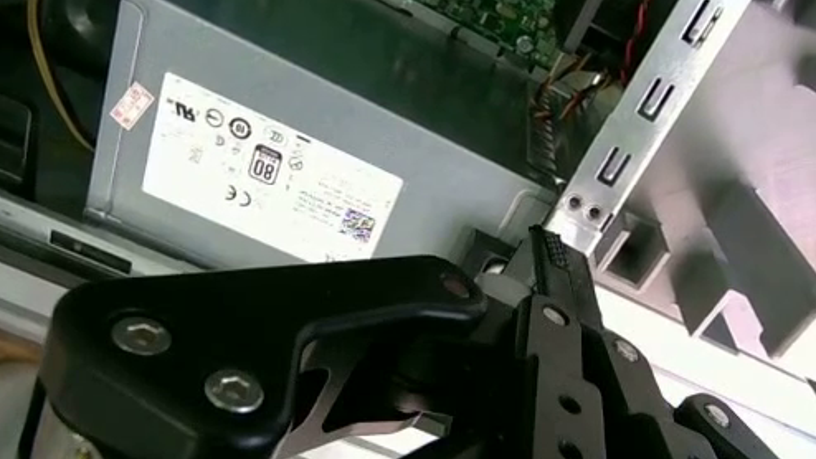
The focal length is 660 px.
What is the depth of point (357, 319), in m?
0.098
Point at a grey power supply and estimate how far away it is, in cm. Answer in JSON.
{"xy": [291, 119], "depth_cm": 20.1}
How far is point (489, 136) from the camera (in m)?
0.224
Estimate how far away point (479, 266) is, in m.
0.214
